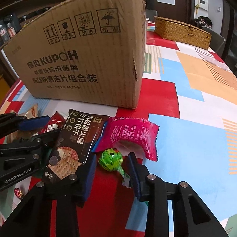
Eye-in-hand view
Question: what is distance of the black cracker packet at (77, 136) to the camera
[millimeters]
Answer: 130

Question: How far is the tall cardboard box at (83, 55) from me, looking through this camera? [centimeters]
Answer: 10.0

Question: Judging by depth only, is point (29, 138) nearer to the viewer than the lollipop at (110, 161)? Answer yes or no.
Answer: no

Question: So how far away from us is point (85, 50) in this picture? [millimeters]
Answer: 95

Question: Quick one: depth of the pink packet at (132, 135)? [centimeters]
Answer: 10.8

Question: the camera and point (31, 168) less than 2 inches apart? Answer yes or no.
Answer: no

